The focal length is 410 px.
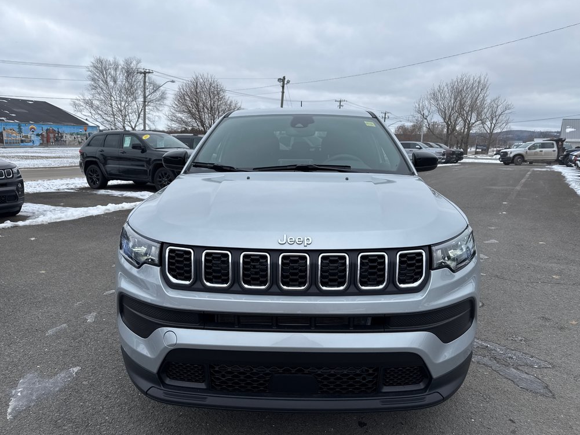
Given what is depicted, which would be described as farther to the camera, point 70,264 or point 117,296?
point 70,264

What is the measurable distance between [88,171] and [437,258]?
12835 mm

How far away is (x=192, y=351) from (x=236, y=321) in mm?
223

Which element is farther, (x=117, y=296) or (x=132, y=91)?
(x=132, y=91)

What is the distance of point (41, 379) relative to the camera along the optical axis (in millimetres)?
2619

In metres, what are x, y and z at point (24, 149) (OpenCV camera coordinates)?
(-30.94, -7.97, 48.51)

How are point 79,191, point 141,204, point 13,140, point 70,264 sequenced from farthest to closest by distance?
point 13,140 → point 79,191 → point 70,264 → point 141,204

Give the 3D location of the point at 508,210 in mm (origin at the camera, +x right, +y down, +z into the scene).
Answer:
(4970, -158, 9413)

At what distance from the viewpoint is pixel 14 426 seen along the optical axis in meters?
2.19

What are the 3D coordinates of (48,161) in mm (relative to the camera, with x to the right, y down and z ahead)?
(-15732, -3631, 27149)

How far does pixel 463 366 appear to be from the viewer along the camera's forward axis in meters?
1.94

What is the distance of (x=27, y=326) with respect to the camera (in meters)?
3.33

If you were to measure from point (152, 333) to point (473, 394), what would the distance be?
6.30 ft

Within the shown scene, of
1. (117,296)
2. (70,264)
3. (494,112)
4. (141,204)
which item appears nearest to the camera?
(117,296)

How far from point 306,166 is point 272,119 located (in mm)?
837

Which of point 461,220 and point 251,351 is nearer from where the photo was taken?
point 251,351

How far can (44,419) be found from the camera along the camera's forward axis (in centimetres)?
224

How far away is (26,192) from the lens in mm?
11253

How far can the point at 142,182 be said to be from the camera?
11972 mm

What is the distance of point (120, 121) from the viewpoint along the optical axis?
57.7m

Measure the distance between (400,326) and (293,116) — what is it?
226cm

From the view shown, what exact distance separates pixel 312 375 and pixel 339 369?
0.12m

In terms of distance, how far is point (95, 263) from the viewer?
501 centimetres
